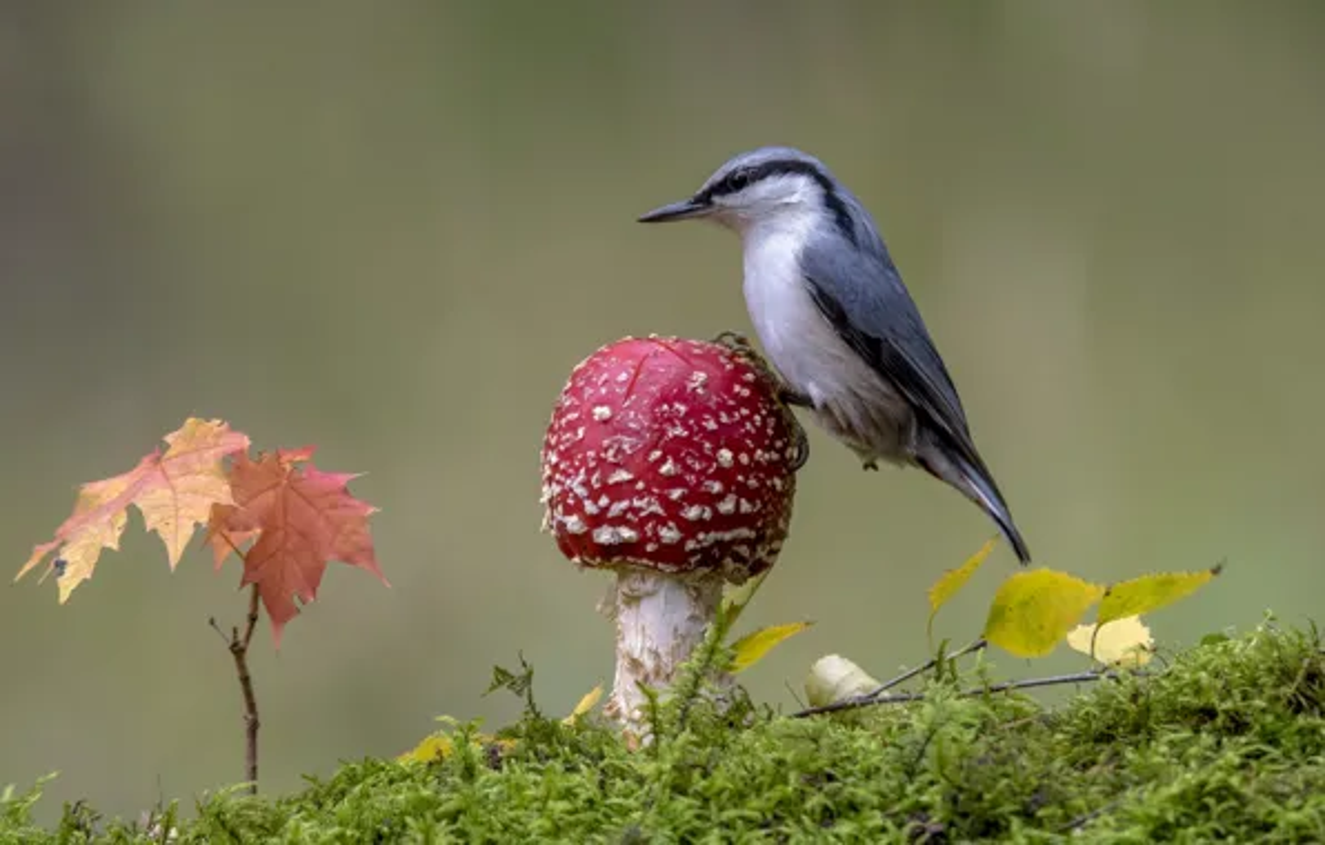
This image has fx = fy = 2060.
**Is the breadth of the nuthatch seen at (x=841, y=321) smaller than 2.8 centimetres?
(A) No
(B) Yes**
A

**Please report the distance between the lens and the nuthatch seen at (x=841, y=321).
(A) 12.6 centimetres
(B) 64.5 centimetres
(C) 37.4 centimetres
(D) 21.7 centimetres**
B

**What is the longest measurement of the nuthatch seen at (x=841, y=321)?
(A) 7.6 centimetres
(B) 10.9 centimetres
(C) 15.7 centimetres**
C

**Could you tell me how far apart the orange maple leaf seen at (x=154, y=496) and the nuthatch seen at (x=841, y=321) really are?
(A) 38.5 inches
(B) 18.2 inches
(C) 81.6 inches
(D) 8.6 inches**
D

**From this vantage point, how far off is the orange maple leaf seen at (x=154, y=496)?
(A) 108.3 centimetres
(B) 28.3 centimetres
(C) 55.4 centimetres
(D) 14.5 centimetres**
C

